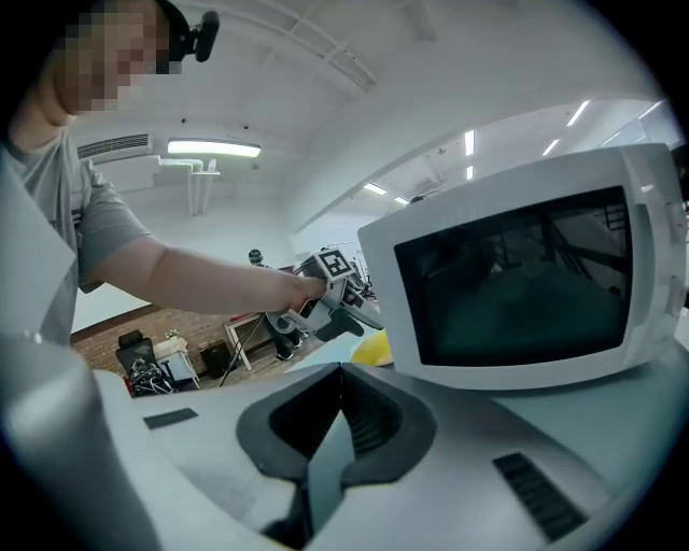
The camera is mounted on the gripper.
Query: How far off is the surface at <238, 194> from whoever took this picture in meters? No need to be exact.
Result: 2.6 meters
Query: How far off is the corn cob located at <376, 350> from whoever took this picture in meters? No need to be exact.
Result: 0.3 meters
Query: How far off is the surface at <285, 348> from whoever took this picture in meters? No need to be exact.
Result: 2.1 meters
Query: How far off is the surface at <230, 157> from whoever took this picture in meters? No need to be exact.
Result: 1.8 meters
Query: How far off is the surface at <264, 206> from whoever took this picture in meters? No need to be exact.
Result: 3.1 meters
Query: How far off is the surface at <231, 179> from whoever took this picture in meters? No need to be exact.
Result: 2.2 meters
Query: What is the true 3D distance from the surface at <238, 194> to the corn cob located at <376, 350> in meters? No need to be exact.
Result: 3.7 meters
